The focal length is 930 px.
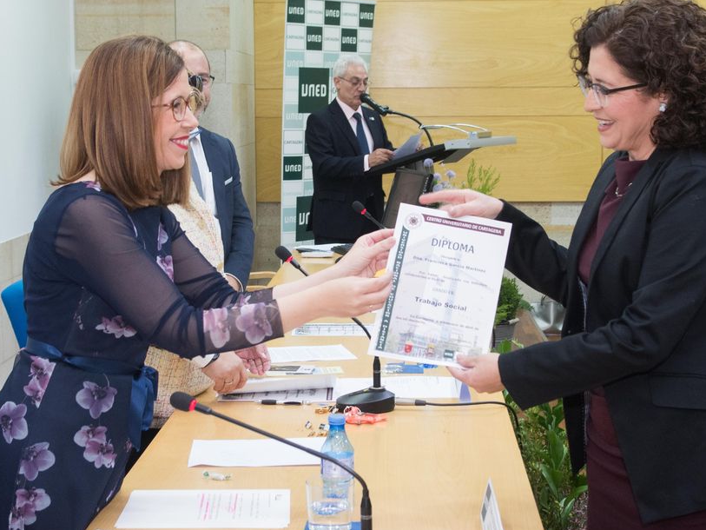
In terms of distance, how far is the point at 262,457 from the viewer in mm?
2232

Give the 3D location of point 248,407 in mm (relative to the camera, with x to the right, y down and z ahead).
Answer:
(-292, 399, 2622)

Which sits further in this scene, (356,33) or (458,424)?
(356,33)

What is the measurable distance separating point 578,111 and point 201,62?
358 centimetres

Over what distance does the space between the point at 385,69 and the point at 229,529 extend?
18.4 ft

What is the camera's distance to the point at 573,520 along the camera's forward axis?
304 centimetres

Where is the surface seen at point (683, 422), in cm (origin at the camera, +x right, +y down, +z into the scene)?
(66, 31, 184)

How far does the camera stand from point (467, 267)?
6.82 feet

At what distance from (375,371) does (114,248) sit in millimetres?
933

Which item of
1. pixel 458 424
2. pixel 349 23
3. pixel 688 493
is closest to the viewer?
pixel 688 493

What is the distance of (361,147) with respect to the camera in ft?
19.7

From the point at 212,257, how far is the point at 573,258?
4.23ft

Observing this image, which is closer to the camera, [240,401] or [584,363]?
[584,363]

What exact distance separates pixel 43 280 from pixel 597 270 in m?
1.18

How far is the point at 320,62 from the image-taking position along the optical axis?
6.69m

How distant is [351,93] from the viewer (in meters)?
5.95

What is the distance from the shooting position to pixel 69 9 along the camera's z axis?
589cm

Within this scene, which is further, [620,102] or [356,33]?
[356,33]

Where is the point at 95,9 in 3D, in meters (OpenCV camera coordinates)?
(-1.64, -1.62, 5.93)

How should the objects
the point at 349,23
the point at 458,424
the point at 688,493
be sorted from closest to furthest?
the point at 688,493 → the point at 458,424 → the point at 349,23

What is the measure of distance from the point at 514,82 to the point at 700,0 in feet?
4.89

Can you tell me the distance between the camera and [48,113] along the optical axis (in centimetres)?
538

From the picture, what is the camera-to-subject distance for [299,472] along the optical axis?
2152mm
